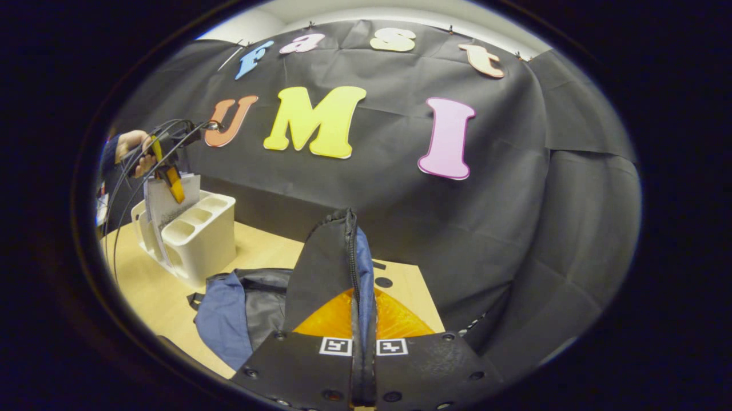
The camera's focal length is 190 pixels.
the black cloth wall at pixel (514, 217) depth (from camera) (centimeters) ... 48.1
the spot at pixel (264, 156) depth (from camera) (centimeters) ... 59.1
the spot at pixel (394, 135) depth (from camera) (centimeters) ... 51.3
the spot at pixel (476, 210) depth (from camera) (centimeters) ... 52.6
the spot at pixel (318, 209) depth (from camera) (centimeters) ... 61.5
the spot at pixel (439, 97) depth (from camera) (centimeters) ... 45.0
